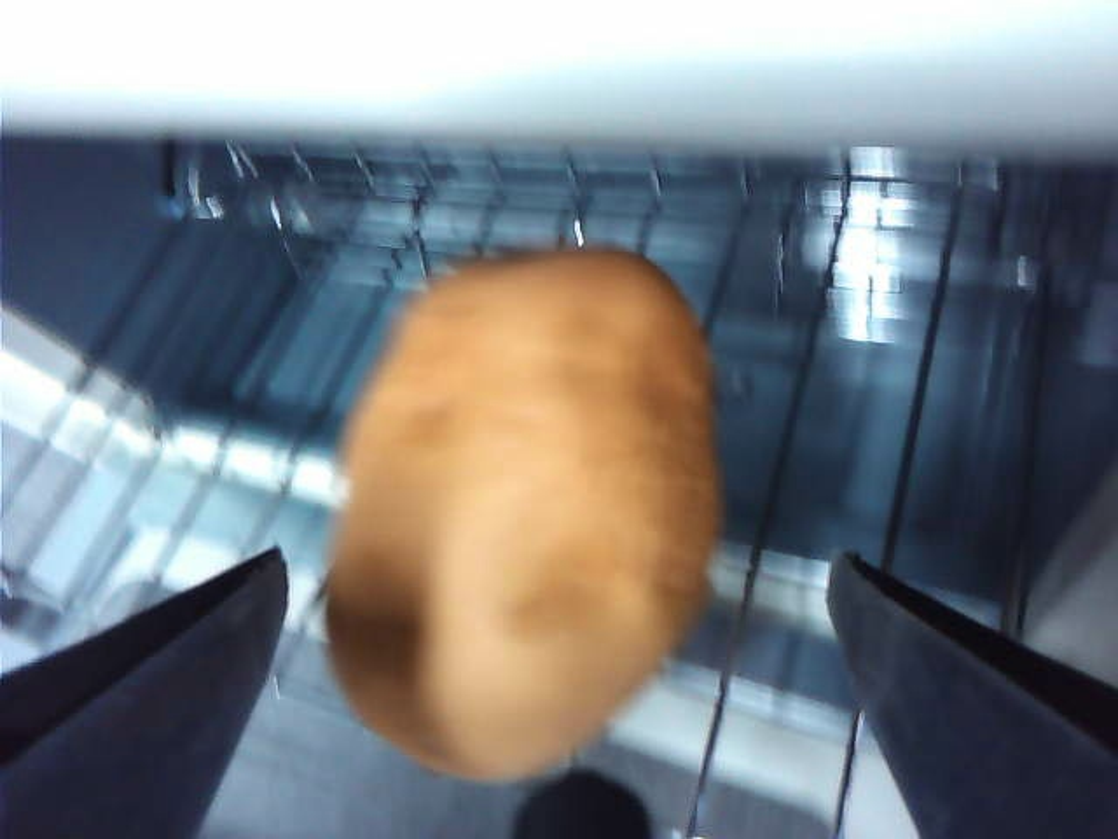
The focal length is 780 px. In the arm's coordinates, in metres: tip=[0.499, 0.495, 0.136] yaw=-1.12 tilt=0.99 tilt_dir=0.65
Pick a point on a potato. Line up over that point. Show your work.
Potato: pixel (524, 507)
Going straight down, the gripper lands at: (572, 568)
Error right in the image ≈ 0.004 m
Error up in the image ≈ -0.008 m, after correcting for the viewing angle (in raw pixels, the point is above the landing spot)
Image right, in the arm's axes = (cos(yaw), sin(yaw)) = (cos(-1.12), sin(-1.12)) = (0.436, -0.900)
Image up, in the arm's axes = (-sin(yaw), cos(yaw)) = (0.900, 0.436)
Move = error right × image right + error up × image up = 0.004 × (0.436, -0.900) + (-0.008) × (0.900, 0.436) = (-0.005, -0.007) m
Target = tip + move = (0.499, 0.495) + (-0.005, -0.007) = (0.494, 0.488) m
Distance to move = √((-0.005)² + (-0.007)²) = 0.009 m
Already lined up (within 0.02 m)? 0.009 < 0.02, so yes
